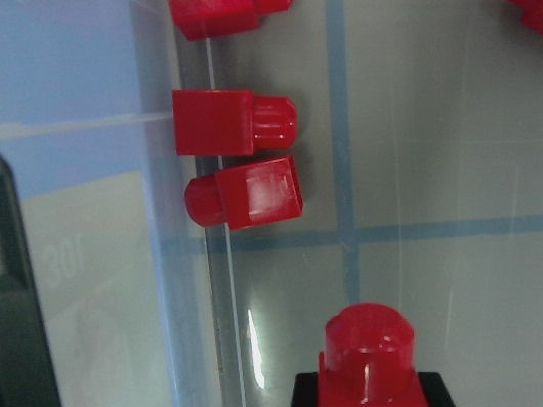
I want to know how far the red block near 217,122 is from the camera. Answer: 227 millimeters.
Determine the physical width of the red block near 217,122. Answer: 30 millimeters.
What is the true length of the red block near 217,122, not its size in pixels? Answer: 59 millimeters.
